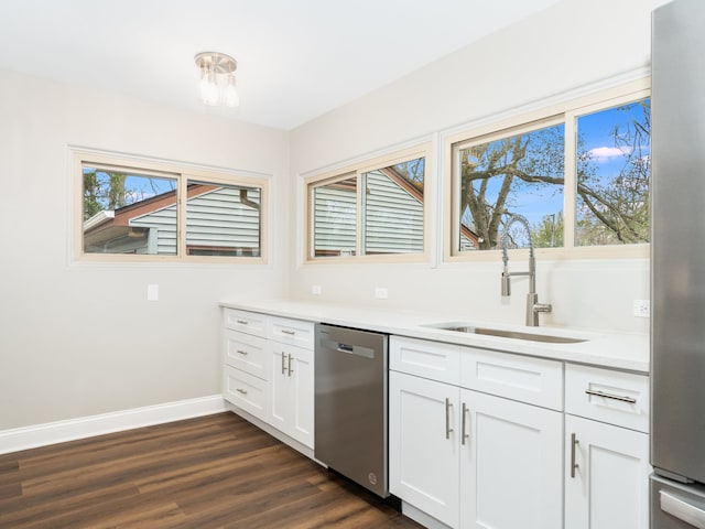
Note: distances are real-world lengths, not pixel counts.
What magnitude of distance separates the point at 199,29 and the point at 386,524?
2.71 metres

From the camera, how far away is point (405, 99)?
3.03m

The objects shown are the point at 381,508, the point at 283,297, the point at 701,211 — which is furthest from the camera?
the point at 283,297

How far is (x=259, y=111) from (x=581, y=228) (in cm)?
266

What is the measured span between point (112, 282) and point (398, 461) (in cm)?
247

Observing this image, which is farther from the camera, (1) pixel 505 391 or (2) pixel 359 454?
(2) pixel 359 454

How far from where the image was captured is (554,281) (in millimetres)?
2191

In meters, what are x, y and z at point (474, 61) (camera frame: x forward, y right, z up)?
(2.60, 0.70, 1.18)

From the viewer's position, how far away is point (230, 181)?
3922 mm

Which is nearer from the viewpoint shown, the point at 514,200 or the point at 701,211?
the point at 701,211

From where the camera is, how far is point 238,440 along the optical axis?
123 inches

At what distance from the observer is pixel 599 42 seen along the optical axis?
2.04 m

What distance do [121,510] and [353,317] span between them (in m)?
1.48

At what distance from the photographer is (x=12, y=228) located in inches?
116

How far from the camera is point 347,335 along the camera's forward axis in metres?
2.35

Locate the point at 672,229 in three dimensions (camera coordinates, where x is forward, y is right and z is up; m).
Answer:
(1.14, 0.81, 0.09)

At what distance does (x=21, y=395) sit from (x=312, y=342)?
6.65 feet

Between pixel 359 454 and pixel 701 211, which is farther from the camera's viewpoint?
pixel 359 454

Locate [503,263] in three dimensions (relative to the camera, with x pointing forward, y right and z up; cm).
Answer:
(230, 78, 0)

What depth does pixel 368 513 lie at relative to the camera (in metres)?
2.16

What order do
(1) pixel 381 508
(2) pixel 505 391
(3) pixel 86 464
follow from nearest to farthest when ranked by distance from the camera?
1. (2) pixel 505 391
2. (1) pixel 381 508
3. (3) pixel 86 464

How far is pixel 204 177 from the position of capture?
3799mm

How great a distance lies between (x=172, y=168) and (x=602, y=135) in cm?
304
